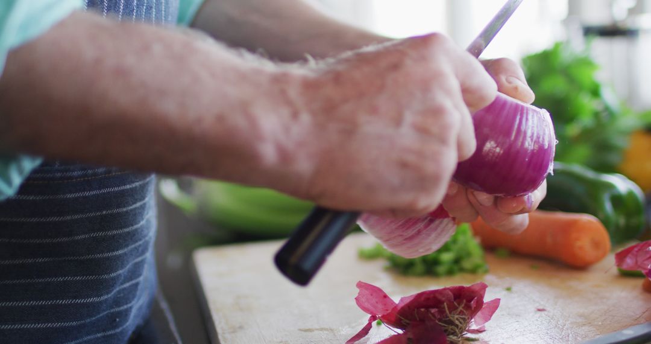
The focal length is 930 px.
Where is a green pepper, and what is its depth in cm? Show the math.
Pixel: (597, 199)
Edges: (547, 177), (644, 220)
Apparent size = sqrt((644 - 547)^2 + (220 - 177)^2) = 106 px
Real size ≈ 9.0 cm
Depth = focal length * real size / apparent size = 930 * 9.0 / 106 = 79.0 cm
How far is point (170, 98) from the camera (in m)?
0.431
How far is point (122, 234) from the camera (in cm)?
58.1
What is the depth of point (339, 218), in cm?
46.2
